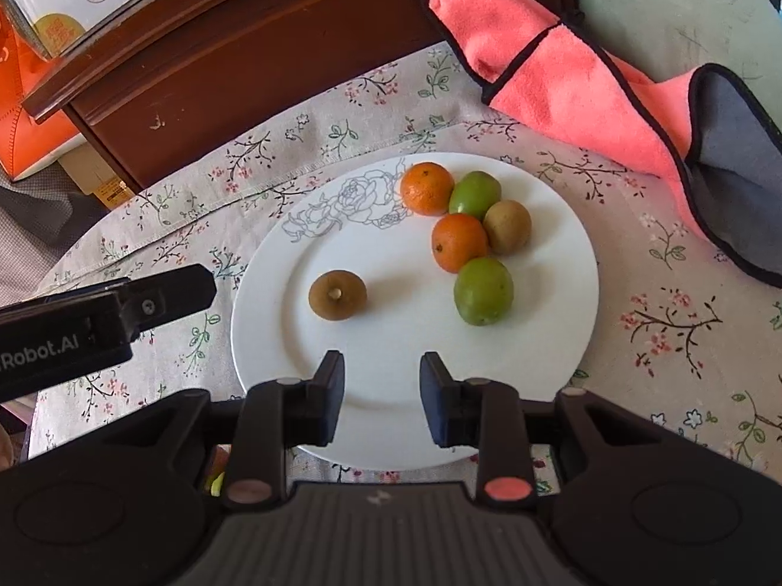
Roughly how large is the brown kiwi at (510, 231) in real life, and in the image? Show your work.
Physical size ≈ 2.8 cm
Opposite edges: (499, 201), (518, 251)
Apparent size = √((518 - 499)² + (251 - 201)²) = 53 px
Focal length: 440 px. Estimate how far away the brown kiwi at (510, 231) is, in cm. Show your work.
Distance = focal length · physical size / apparent size = 440 · 2.8 / 53 = 23.2 cm
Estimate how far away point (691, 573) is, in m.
0.03
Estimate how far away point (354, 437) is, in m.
0.19
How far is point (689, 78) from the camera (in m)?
0.20
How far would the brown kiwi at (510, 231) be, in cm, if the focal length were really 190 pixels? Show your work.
Distance = focal length · physical size / apparent size = 190 · 2.8 / 53 = 10.0 cm
